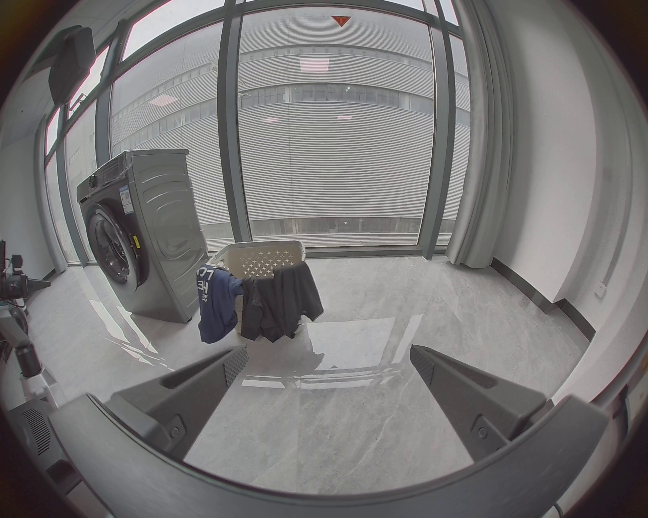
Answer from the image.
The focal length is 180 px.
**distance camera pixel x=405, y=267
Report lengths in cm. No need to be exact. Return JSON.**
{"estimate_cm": 124}

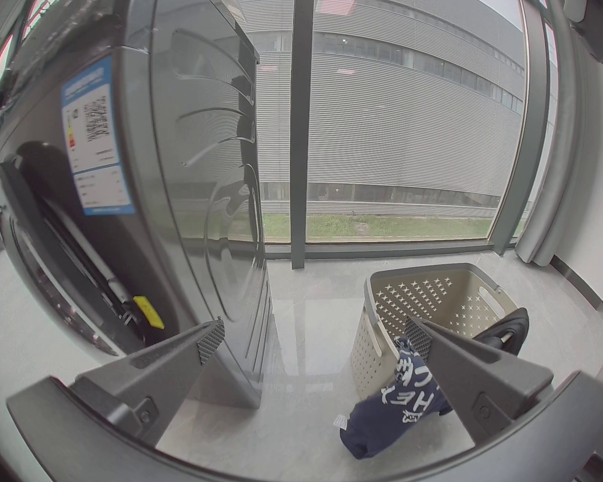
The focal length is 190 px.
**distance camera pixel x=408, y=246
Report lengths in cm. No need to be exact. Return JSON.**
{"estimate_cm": 107}

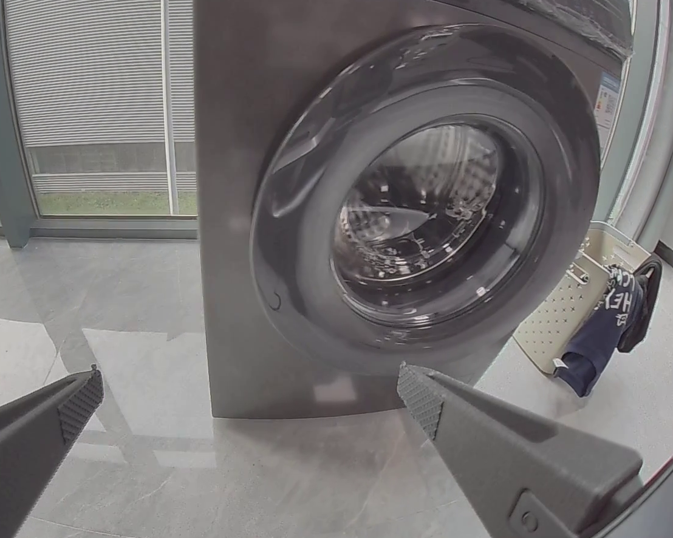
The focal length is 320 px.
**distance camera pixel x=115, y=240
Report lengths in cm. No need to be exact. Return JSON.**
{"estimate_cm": 97}

